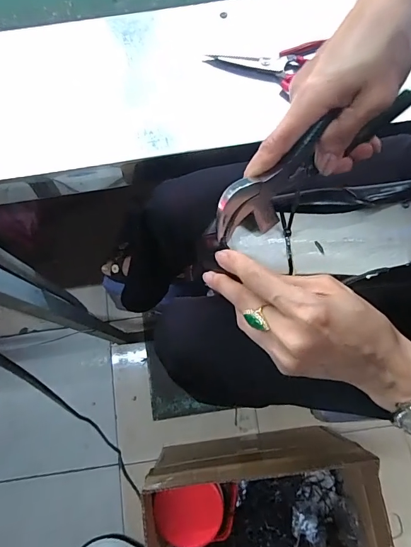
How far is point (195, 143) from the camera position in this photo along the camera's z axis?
63.5 centimetres

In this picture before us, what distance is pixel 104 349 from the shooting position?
3.962ft

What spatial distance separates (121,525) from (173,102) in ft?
3.524

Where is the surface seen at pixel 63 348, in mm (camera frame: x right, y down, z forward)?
(-440, 222, 1172)

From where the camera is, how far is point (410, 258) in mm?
296

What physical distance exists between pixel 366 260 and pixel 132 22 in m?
0.461

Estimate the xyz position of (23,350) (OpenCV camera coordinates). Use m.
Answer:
(-0.550, 0.221, 1.134)

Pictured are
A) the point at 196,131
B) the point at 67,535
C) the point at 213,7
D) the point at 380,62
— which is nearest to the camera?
the point at 380,62

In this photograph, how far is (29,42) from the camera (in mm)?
512

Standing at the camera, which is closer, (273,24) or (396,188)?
(396,188)

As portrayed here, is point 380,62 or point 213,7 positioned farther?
point 213,7

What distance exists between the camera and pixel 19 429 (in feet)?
3.630

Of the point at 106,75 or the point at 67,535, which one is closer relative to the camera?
the point at 106,75

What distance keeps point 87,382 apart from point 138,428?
20.3 cm

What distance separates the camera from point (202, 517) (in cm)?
80.7

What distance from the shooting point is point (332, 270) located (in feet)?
0.976

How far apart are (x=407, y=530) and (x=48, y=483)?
3.168ft

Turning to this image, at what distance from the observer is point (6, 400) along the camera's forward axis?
111.4cm

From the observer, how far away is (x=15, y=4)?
554mm

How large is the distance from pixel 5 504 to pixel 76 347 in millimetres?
446

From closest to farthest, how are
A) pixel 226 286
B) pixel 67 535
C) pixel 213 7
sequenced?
1. pixel 226 286
2. pixel 213 7
3. pixel 67 535

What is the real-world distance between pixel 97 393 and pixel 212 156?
0.900 m

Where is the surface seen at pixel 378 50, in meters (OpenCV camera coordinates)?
(0.103, -0.136, 0.222)
